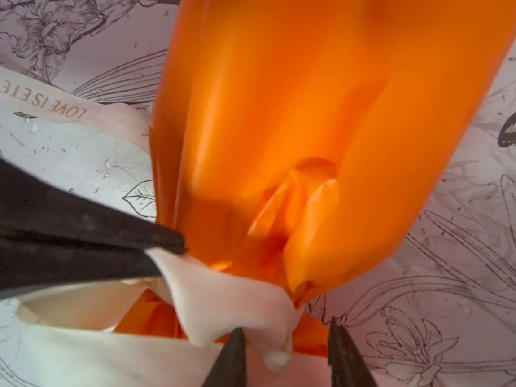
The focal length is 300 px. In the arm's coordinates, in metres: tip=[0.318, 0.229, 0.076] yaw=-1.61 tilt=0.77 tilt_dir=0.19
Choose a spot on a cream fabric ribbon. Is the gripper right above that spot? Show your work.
Cream fabric ribbon: at (232, 307)
Spot straight below the gripper: (286, 342)
Offset right in the picture ≈ -0.013 m
Offset up in the picture ≈ 0.011 m
Picture right, in the arm's axes = (cos(yaw), sin(yaw)) = (cos(-1.61), sin(-1.61)) = (-0.039, -0.999)
Picture up, in the arm's axes = (-sin(yaw), cos(yaw)) = (0.999, -0.039)
Move = offset right × picture right + offset up × picture up = -0.013 × (-0.039, -0.999) + 0.011 × (0.999, -0.039) = (0.011, 0.013) m
Target = tip + move = (0.318, 0.229) + (0.011, 0.013) = (0.329, 0.242) m
Length of the move = √(0.011² + 0.013²) = 0.017 m
Lined up (within 0.02 m)? 0.017 < 0.02, so yes
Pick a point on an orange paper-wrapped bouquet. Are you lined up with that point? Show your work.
Orange paper-wrapped bouquet: at (330, 74)
Spot straight below the gripper: (286, 342)
Offset right in the picture ≈ 0.019 m
Offset up in the picture ≈ 0.074 m
Picture right, in the arm's axes = (cos(yaw), sin(yaw)) = (cos(-1.61), sin(-1.61)) = (-0.039, -0.999)
Picture up, in the arm's axes = (-sin(yaw), cos(yaw)) = (0.999, -0.039)
Move = offset right × picture right + offset up × picture up = 0.019 × (-0.039, -0.999) + 0.074 × (0.999, -0.039) = (0.073, -0.022) m
Target = tip + move = (0.318, 0.229) + (0.073, -0.022) = (0.391, 0.207) m
Length of the move = √(0.073² + (-0.022)²) = 0.076 m
Lined up (within 0.02 m)? 0.076 ≥ 0.02, so no
